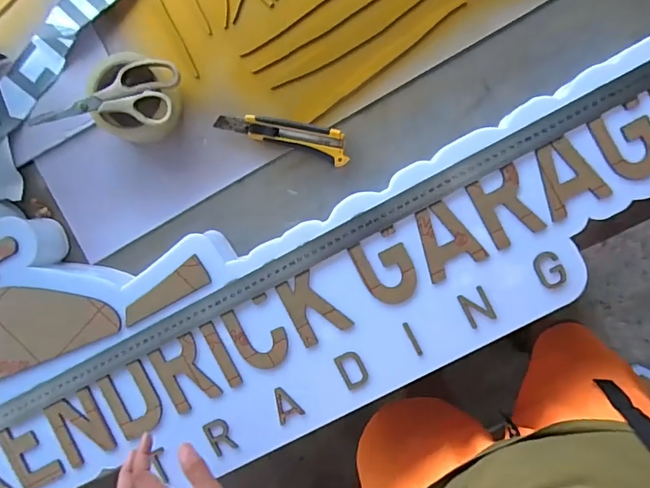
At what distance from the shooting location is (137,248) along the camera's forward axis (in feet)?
2.178

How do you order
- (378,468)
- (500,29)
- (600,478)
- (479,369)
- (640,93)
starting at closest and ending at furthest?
(600,478) → (640,93) → (500,29) → (378,468) → (479,369)

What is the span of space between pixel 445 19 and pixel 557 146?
212 mm

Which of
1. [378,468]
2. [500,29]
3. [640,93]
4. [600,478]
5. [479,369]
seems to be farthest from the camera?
[479,369]

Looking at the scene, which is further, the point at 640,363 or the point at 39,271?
the point at 640,363

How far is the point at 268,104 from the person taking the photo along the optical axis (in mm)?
617

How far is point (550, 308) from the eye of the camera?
53.4 centimetres

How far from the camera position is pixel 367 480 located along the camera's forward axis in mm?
749

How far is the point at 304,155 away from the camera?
60.9 centimetres

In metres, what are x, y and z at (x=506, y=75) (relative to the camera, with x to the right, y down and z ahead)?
(0.225, -0.208, 0.584)

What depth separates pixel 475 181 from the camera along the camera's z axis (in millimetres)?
535

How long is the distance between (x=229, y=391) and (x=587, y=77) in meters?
0.542

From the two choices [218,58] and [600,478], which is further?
[218,58]

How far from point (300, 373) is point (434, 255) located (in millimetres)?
208

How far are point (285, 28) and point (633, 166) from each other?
448 mm

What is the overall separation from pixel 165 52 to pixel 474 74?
395 mm

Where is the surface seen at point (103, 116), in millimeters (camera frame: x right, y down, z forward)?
(-268, -155, 594)

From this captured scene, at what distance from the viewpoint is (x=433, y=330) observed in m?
0.549

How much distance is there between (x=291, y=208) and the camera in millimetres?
623

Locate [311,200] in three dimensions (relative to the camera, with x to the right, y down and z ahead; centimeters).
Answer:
(-1.6, -5.6, 61.2)

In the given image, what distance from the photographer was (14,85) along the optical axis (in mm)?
661

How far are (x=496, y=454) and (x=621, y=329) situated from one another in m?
0.996

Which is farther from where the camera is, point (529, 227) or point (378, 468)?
point (378, 468)
